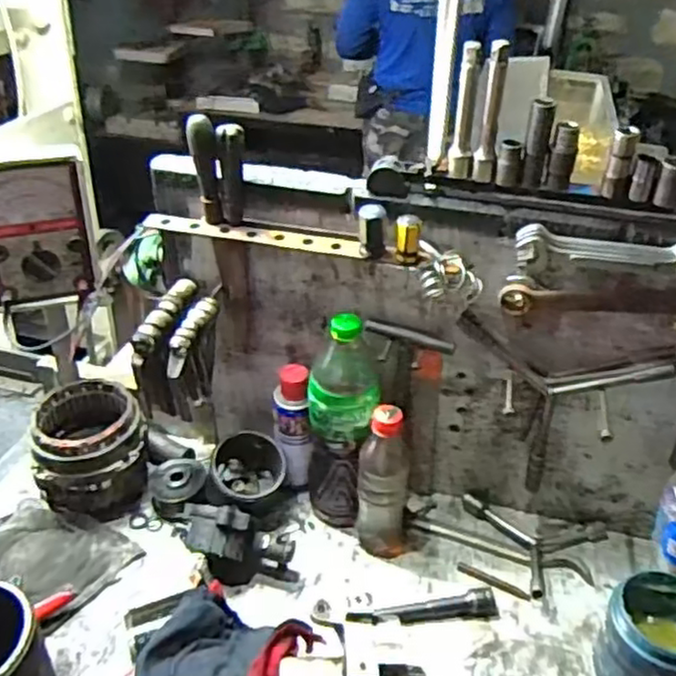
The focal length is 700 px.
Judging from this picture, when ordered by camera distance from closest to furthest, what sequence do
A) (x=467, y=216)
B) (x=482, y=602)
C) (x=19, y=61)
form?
1. (x=467, y=216)
2. (x=482, y=602)
3. (x=19, y=61)

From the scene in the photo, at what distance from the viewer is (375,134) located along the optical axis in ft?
8.016

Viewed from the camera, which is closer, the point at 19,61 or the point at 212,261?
the point at 212,261

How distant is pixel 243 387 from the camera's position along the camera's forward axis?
87.0cm

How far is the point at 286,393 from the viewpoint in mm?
812

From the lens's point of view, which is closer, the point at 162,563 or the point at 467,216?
the point at 467,216

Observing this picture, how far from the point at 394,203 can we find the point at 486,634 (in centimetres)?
44.5

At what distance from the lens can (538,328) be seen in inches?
28.20

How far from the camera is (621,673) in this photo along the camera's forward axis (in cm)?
67.3

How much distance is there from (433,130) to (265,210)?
18.9cm

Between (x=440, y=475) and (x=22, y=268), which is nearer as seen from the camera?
(x=22, y=268)

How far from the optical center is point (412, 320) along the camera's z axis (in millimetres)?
736

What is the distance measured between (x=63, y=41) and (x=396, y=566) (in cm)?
104.6

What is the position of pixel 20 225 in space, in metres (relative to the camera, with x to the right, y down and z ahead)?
(-0.344, -0.122, 0.744)

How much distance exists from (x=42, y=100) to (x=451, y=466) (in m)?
0.949

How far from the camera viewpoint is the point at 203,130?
65.6 centimetres

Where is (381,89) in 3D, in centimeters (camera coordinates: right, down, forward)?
(15.0, -85.0, 233.2)

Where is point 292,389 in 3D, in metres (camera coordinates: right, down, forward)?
(-0.052, 0.057, 0.808)

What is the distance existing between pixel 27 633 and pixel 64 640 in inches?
5.61

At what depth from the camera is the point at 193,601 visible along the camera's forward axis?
0.648 m

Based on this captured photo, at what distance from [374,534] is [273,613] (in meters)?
0.136

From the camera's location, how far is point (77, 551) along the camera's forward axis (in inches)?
31.67

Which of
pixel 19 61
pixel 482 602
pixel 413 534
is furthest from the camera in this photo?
pixel 19 61
